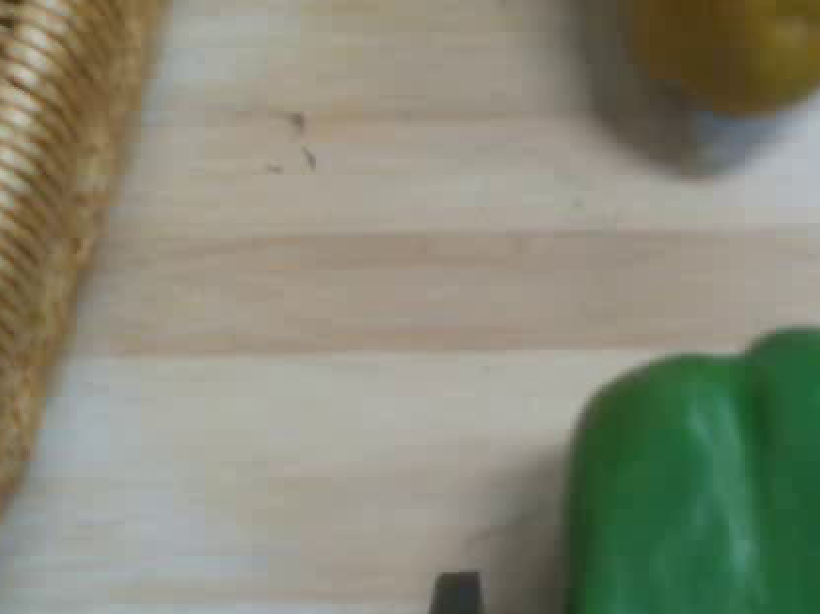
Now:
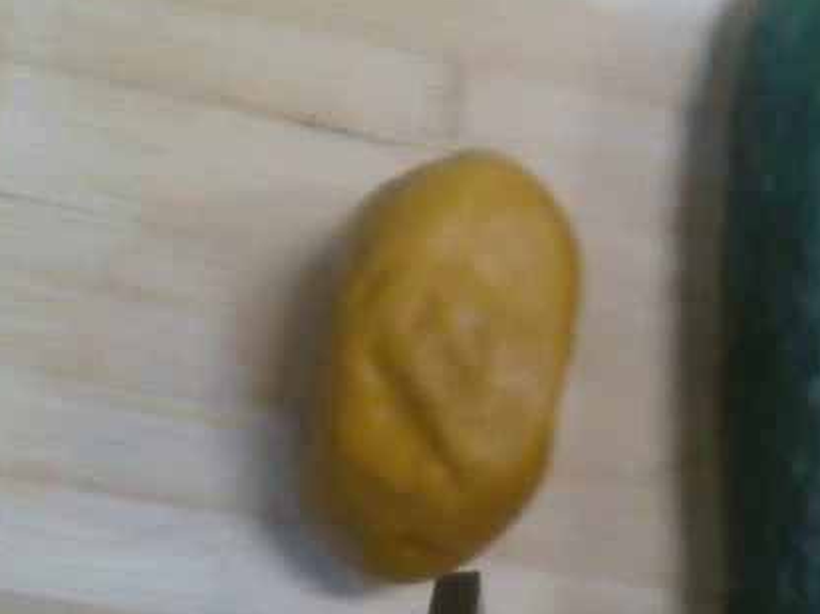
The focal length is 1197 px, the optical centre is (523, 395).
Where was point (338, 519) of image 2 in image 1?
[693, 21]
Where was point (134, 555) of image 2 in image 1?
[463, 177]
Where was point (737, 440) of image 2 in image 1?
out of view
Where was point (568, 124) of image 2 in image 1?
out of view
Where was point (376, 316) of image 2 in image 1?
out of view
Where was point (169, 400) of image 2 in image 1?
[461, 13]
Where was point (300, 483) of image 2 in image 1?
[622, 70]
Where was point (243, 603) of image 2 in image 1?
[590, 204]
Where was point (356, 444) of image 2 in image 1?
out of view
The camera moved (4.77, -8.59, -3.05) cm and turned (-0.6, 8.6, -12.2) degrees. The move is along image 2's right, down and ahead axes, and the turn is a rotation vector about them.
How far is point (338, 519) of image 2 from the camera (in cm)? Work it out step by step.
Match in image 1: (693, 21)
Lens distortion: small
Corrected for the turn = (693, 21) rotated by (0.6, -8.6, 12.2) degrees = (589, 38)
Shift in y = 38 - 519 = -481 px
Pixels from centre = 38 - 395 = -357 px
Depth = (focal length * move down - pixels from centre * move ahead) / shift = (1197 * (-8.59) - (-357) * (-3.05)) / (-481) = (-10282.23 - 1088.85) / (-481) = -11371.08 / (-481) = 23.6 cm
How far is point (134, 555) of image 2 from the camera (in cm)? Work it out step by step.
Match in image 1: (463, 177)
Lens distortion: small
Corrected for the turn = (463, 177) rotated by (0.6, -8.6, 12.2) degrees = (331, 133)
Shift in y = 133 - 555 = -422 px
Pixels from centre = 133 - 395 = -262 px
Depth = (focal length * move down - pixels from centre * move ahead) / shift = (1197 * (-8.59) - (-262) * (-3.05)) / (-422) = (-10282.23 - 799.1) / (-422) = -11081.33 / (-422) = 26.3 cm
